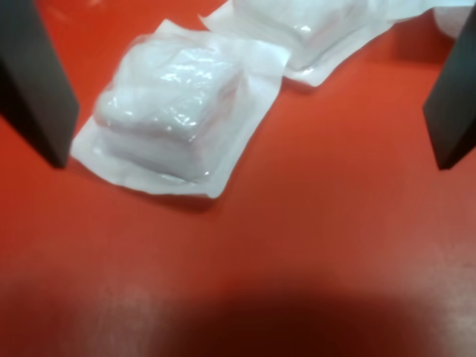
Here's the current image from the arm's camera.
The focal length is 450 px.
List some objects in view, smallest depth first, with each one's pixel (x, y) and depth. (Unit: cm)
- white gauze package: [178, 112]; 16.7 cm
- white gauze package: [451, 21]; 19.1 cm
- white gauze package: [319, 35]; 19.8 cm

